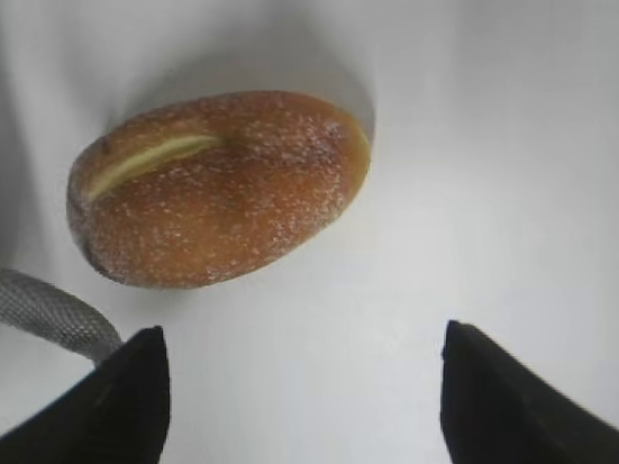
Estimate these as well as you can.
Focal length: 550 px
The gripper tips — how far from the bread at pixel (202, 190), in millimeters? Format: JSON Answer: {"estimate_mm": 75}
